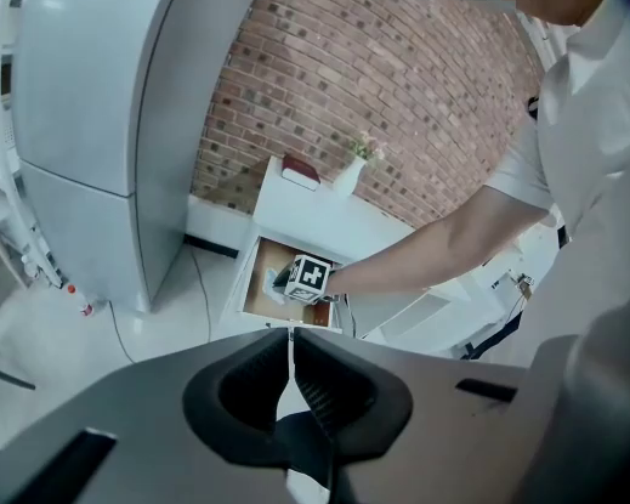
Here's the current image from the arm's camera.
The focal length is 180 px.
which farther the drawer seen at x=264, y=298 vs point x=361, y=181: point x=361, y=181
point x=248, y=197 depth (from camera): 110 centimetres
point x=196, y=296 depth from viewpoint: 100 centimetres
